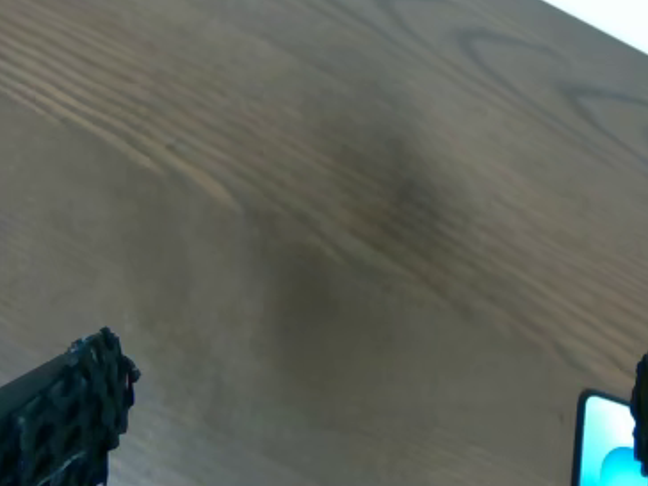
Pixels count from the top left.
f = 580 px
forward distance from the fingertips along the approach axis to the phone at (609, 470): 18.6 cm
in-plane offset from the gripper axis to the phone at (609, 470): 15.2 cm right / 27.1 cm down
